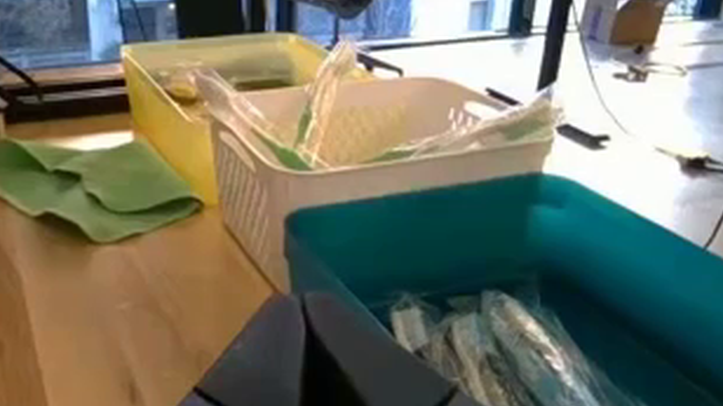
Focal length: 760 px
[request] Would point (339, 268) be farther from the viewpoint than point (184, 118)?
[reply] Nope.
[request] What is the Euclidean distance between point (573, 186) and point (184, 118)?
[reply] Looks like 27.0 cm.
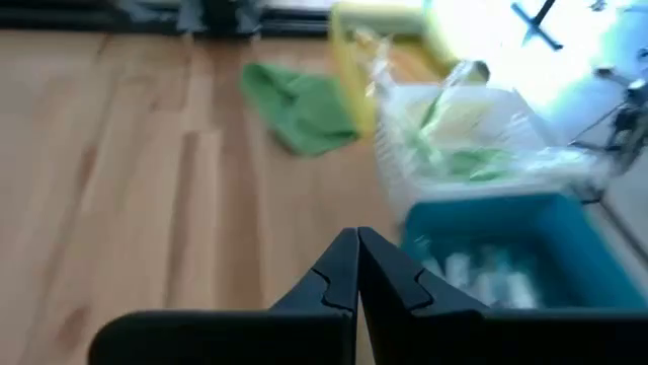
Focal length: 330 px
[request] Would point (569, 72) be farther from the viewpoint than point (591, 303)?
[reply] Yep.
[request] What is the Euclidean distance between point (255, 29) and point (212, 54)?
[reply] Looks like 8.2 cm.
